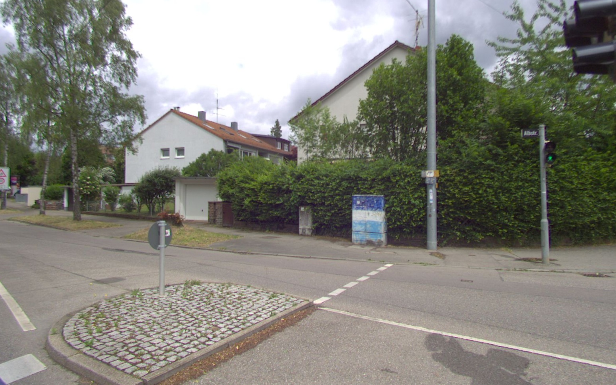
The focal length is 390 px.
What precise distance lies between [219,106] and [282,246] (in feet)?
130

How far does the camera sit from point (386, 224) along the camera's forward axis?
13.4m

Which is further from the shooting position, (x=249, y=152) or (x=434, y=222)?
(x=249, y=152)

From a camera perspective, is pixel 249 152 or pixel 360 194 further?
pixel 249 152

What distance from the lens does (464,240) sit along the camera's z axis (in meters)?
12.7

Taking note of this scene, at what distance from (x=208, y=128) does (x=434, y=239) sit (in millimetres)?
33773

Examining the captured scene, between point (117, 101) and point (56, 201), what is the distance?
2511 cm

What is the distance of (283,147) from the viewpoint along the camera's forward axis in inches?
2182

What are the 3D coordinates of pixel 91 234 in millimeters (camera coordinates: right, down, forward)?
(-9649, 1837, 17410)

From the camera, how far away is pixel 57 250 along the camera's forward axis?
1189 centimetres

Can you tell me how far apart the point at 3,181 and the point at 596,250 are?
4386 centimetres

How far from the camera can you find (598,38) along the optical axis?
2685mm

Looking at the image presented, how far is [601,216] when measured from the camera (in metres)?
12.2

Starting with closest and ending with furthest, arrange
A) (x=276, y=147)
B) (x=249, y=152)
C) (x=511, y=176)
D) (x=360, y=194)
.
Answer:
(x=511, y=176)
(x=360, y=194)
(x=249, y=152)
(x=276, y=147)

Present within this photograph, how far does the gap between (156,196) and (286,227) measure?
39.3 ft

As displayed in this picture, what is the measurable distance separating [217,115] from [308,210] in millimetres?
36868

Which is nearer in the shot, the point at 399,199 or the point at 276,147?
the point at 399,199

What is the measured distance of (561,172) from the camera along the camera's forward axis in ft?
39.8

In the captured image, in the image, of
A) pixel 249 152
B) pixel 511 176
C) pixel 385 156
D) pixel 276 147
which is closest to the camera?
pixel 511 176

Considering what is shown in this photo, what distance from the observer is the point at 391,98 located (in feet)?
49.8

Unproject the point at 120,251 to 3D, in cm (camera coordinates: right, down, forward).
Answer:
(-586, 178, 1226)

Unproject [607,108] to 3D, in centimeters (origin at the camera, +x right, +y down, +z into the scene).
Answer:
(1017, -279, 1359)

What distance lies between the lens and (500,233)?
12.5m
